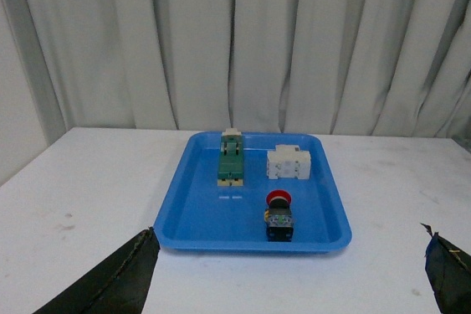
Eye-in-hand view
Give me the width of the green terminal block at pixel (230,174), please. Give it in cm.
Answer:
4.2 cm
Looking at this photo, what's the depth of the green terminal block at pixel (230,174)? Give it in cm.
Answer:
55.7 cm
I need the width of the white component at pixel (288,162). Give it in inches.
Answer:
3.0 in
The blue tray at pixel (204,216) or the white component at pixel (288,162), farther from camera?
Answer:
the white component
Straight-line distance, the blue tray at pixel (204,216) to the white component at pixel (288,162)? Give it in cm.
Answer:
17.5 cm
